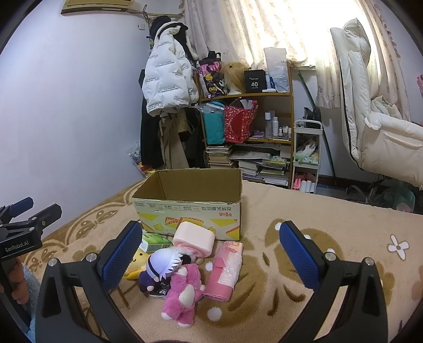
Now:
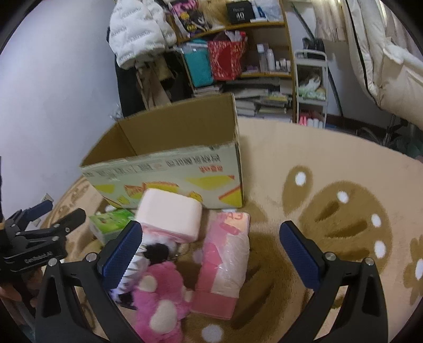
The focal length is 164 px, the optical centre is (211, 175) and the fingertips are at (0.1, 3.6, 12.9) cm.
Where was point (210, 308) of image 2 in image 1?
[217, 292]
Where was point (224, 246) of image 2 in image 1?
[227, 258]
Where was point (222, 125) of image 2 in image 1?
[231, 188]
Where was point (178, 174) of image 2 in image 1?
[205, 215]
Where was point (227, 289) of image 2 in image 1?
[228, 282]
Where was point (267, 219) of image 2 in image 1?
[254, 248]
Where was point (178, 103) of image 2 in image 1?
[203, 169]
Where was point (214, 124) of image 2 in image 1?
[226, 187]
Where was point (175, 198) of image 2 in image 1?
[200, 229]
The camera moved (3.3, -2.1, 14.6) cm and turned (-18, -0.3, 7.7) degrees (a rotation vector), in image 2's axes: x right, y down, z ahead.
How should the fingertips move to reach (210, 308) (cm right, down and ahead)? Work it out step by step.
Same point in image 1: (217, 292)
Lens distortion: noticeable, but triangulation still works here
Without the rotation = (217, 292) rotated by (18, 0.3, -7.7) degrees = (227, 225)
Shift in y = 225 - 308 = -83 px
Pixels from centre = 225 - 175 = 50 px
Depth = (focal length × move down - pixels from centre × move ahead) / shift = (164 × (-2.1) - 50 × 14.6) / (-83) = (-344.4 - 730) / (-83) = -1074.4 / (-83) = 12.9 cm
Right of the camera ≈ -0.1 cm
Down from the camera ≈ 14.1 cm
From the fingertips = (right, down, depth) - fingertips = (-0.1, 14.1, 12.9) - (0.1, 3.6, 12.9) = (-0.2, 10.5, 0.0) cm
Between the fingers? no
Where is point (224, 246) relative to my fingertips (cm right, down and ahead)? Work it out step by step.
Same point in image 1: (227, 258)
Lens distortion: too large to triangulate
Estimated depth ≈ 17.2 cm
Right of the camera ≈ 1.5 cm
Down from the camera ≈ 8.0 cm
From the fingertips = (right, down, depth) - fingertips = (1.5, 8.0, 17.2) - (0.1, 3.6, 12.9) = (1.4, 4.4, 4.3) cm
Between the fingers? no
